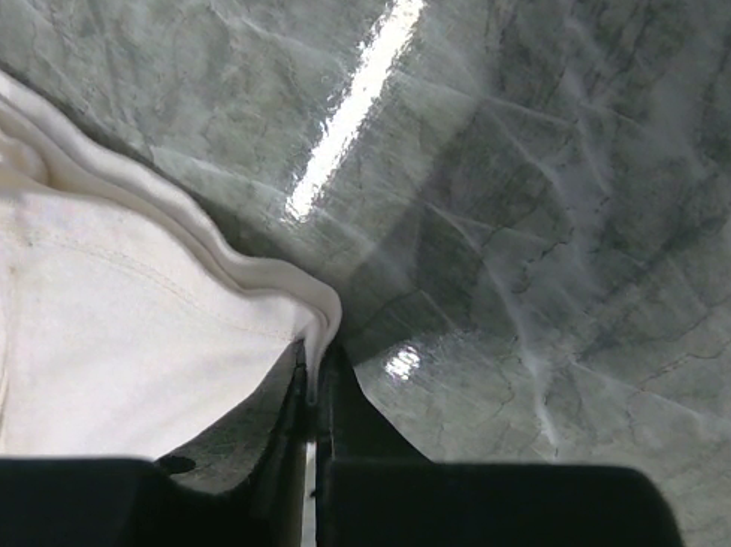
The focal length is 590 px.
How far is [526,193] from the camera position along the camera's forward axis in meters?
0.106

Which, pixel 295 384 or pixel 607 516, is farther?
pixel 295 384

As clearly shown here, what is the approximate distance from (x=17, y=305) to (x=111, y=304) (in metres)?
0.041

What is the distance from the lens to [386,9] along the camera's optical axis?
9.5 cm

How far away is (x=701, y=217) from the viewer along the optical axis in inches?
3.84

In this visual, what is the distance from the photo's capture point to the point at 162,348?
0.167 metres

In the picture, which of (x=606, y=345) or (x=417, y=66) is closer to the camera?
(x=417, y=66)

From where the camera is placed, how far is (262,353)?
15.4 cm

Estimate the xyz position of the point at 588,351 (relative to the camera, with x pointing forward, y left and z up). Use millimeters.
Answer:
(122, -45, -16)

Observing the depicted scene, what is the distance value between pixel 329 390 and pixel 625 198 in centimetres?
6.1

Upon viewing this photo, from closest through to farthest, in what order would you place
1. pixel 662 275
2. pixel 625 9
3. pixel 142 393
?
pixel 625 9 < pixel 662 275 < pixel 142 393

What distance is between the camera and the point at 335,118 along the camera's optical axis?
0.110 metres

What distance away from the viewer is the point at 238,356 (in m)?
0.158

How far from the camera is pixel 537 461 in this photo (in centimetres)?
14.7

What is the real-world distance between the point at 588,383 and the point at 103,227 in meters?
0.120

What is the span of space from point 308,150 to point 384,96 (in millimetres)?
20

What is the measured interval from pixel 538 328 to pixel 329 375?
0.145 ft

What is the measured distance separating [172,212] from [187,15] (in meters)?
0.047

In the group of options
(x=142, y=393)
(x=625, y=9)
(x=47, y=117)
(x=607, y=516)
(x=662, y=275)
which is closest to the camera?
(x=607, y=516)

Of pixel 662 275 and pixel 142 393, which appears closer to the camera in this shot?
pixel 662 275

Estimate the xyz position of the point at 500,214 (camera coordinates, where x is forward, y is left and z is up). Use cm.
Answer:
(11.0, -2.5, 1.1)

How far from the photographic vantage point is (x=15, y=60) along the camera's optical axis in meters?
0.128

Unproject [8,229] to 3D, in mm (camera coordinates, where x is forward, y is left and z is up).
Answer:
(154, 97, 12)
